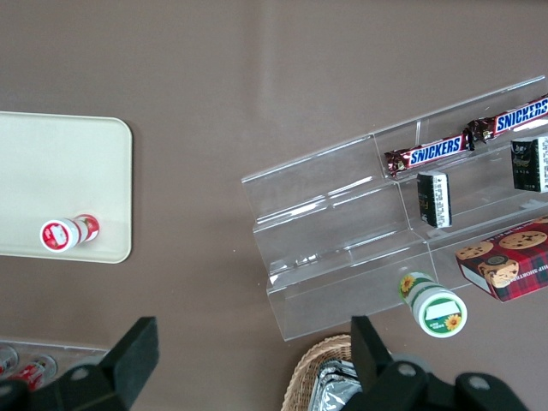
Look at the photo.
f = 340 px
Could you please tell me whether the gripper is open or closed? The gripper is open.
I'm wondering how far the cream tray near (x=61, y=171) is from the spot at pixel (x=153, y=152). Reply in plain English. They're about 6.7 inches apart.
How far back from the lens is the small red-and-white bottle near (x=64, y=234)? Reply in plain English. I'd say 20.6 inches.
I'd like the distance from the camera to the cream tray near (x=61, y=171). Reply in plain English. It's about 23.7 inches away.
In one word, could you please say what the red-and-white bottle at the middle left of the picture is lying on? Tray
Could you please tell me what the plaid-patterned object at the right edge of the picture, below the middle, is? It is a red box with cookies pictured on it.
